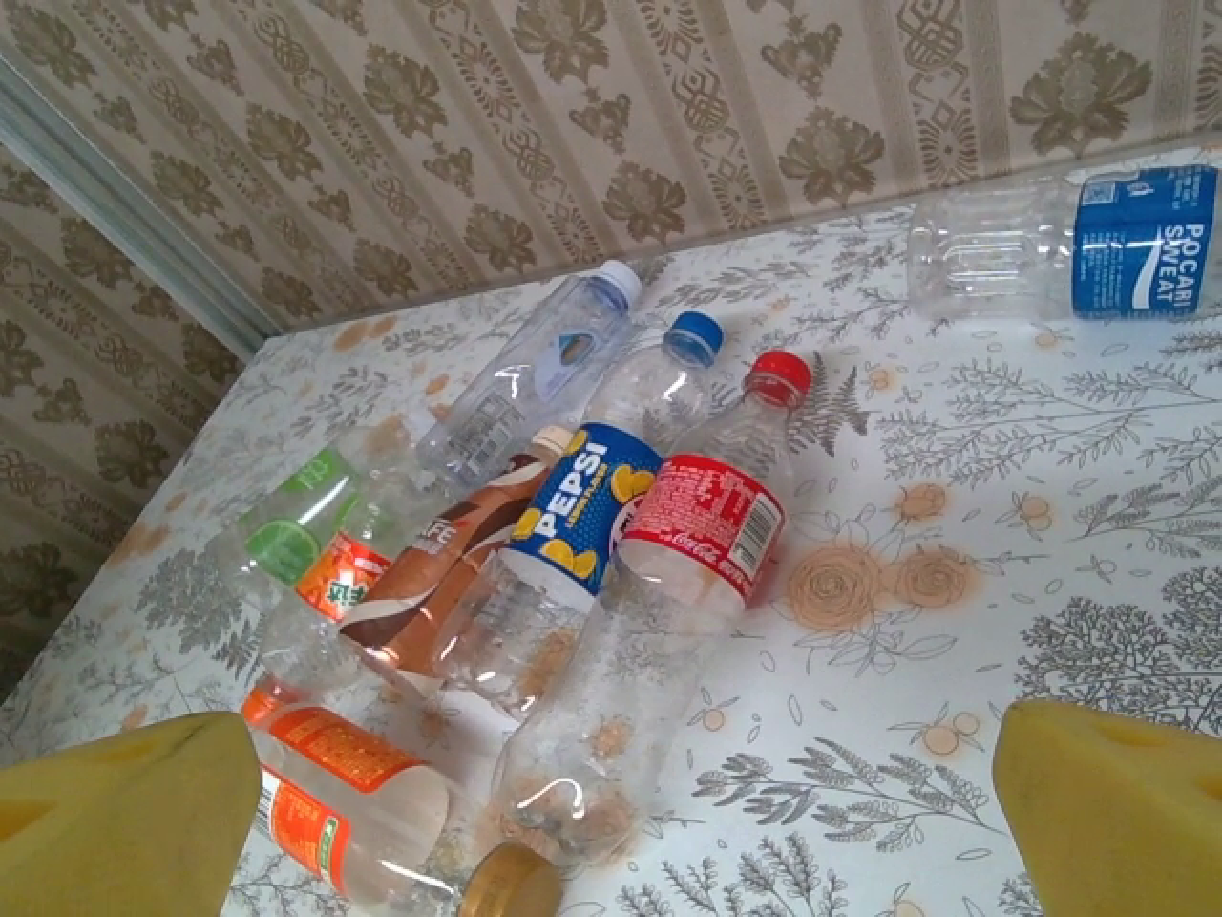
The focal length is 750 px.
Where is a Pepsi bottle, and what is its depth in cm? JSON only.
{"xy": [592, 509], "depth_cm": 34.7}
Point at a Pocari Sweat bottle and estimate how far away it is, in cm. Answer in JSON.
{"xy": [1125, 239], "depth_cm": 30.6}
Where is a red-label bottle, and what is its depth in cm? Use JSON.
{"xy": [707, 526], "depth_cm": 30.8}
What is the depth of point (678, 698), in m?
0.317
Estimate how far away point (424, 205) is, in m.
0.631
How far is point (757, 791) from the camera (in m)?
0.290
